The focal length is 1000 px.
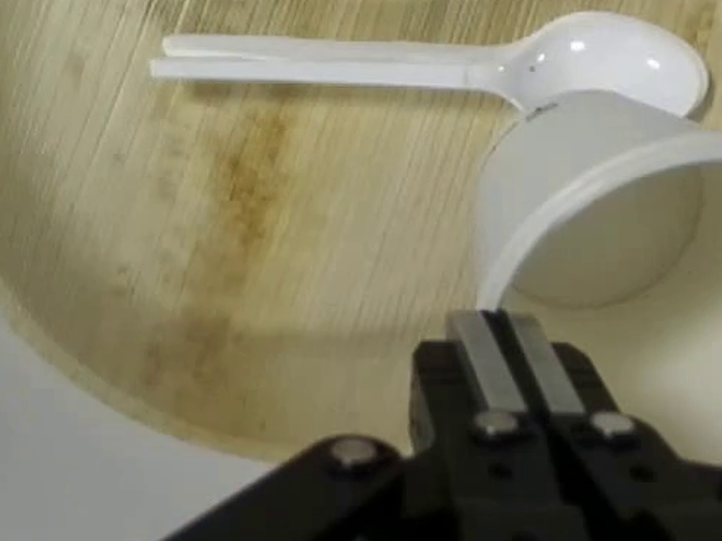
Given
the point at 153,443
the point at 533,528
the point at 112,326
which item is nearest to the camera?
the point at 533,528

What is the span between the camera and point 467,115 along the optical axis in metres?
0.329

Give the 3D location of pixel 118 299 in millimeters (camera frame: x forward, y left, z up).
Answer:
(329, 81, -10)

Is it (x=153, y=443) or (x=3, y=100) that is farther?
(x=153, y=443)

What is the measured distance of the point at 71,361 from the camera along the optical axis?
31.3 centimetres

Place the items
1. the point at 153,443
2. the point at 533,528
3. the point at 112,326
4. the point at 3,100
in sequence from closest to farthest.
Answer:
the point at 533,528 → the point at 3,100 → the point at 112,326 → the point at 153,443

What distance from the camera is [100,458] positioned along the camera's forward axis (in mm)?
380

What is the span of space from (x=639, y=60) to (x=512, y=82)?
0.037 metres

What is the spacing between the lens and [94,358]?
0.318m

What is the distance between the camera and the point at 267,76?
1.028ft

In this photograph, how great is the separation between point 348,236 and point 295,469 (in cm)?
22.3

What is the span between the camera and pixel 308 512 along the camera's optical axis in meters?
0.110

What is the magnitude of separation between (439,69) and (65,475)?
21.0 centimetres

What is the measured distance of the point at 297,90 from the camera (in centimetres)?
32.0

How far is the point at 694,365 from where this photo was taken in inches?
9.86

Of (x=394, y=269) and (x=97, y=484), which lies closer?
(x=394, y=269)

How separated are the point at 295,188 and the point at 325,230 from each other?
18mm

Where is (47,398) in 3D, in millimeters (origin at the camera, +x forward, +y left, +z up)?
(373, 118, -48)

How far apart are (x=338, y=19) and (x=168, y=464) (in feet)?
0.594

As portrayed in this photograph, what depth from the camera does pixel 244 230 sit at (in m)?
0.333

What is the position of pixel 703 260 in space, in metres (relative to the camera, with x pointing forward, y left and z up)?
(0.259, -0.086, 0.003)

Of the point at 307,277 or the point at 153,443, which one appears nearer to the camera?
the point at 307,277

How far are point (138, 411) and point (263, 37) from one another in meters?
0.125
